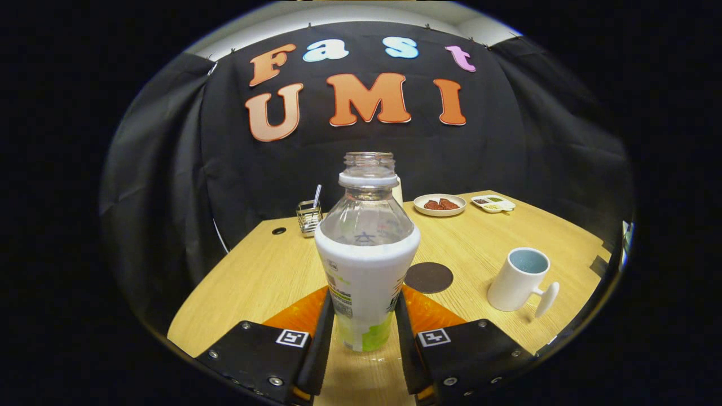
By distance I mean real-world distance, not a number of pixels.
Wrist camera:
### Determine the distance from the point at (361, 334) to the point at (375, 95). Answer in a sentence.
The 3D distance between the point at (361, 334) and the point at (375, 95) comes to 84.4 cm.

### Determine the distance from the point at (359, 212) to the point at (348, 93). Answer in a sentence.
The 3D distance between the point at (359, 212) and the point at (348, 93) comes to 76.3 cm.

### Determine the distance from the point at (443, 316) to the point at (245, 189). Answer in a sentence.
The 3D distance between the point at (443, 316) and the point at (245, 189) comes to 87.6 cm.

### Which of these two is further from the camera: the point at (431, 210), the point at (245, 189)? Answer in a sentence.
Of the point at (431, 210) and the point at (245, 189), the one with the larger depth is the point at (245, 189).

